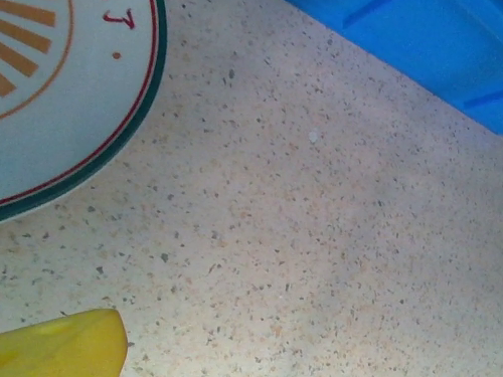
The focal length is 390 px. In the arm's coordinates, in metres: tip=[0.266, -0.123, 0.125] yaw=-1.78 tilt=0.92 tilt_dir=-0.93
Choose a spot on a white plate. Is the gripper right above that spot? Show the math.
White plate: pixel (77, 23)
Where the gripper would land: (156, 295)
Error right in the image ~ -0.044 m
Error up in the image ~ 0.116 m
Image right, in the arm's axes = (cos(yaw), sin(yaw)) = (cos(-1.78), sin(-1.78)) = (-0.208, -0.978)
Image up, in the arm's axes = (-sin(yaw), cos(yaw)) = (0.978, -0.208)
Move = error right * image right + error up * image up = -0.044 * (-0.208, -0.978) + 0.116 * (0.978, -0.208) = (0.123, 0.019) m
Target = tip + move = (0.266, -0.123) + (0.123, 0.019) = (0.389, -0.104) m
Distance to move = sqrt(0.123**2 + 0.019**2) = 0.124 m
Lined up (within 0.02 m)? 0.124 >= 0.02, so no
